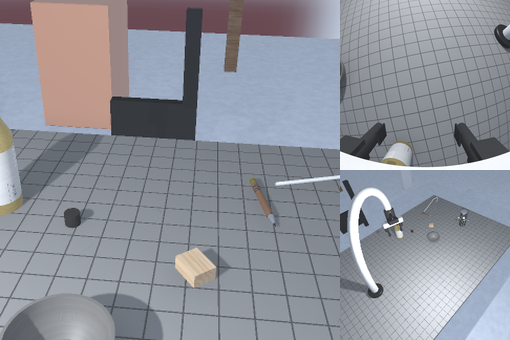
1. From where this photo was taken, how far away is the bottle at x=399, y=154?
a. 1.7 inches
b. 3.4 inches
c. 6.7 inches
c
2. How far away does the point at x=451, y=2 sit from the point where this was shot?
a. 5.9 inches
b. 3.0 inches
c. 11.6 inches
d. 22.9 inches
c
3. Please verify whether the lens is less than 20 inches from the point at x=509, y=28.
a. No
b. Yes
b
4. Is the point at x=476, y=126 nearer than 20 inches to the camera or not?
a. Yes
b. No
a
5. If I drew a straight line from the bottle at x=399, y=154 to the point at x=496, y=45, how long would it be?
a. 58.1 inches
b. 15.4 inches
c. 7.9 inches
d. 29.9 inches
b
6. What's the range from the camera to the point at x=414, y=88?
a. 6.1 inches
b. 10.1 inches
b
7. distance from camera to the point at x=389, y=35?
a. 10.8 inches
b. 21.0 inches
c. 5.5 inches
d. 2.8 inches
a
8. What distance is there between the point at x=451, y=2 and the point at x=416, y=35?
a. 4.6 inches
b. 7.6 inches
b
